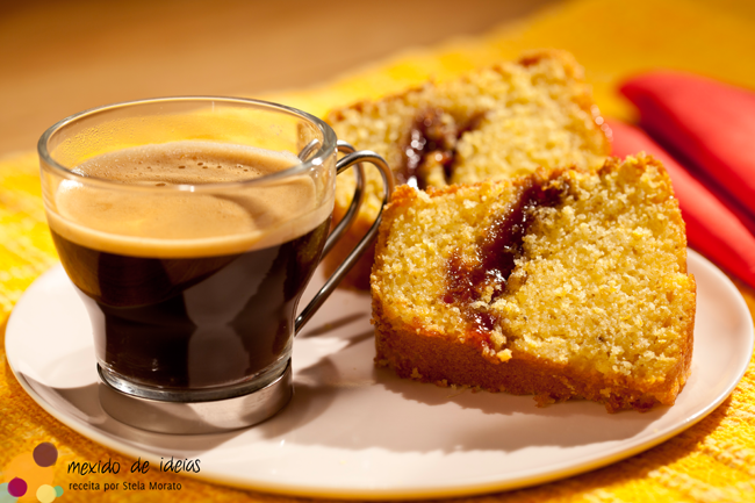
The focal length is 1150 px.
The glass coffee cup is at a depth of 22.2 centimeters.
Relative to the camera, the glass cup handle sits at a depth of 27.7 centimeters.
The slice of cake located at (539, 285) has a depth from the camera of 25.7 centimeters.
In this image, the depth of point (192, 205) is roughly 22.5 centimeters.
